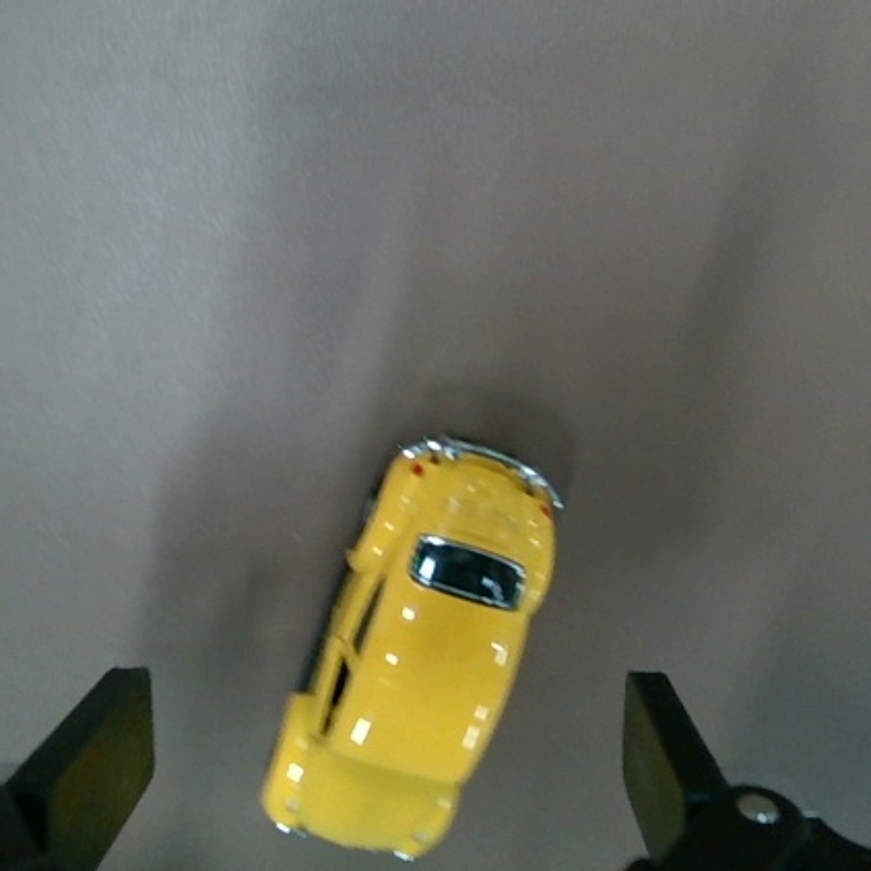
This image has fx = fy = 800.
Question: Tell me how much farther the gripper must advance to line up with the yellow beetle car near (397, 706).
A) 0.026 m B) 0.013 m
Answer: B

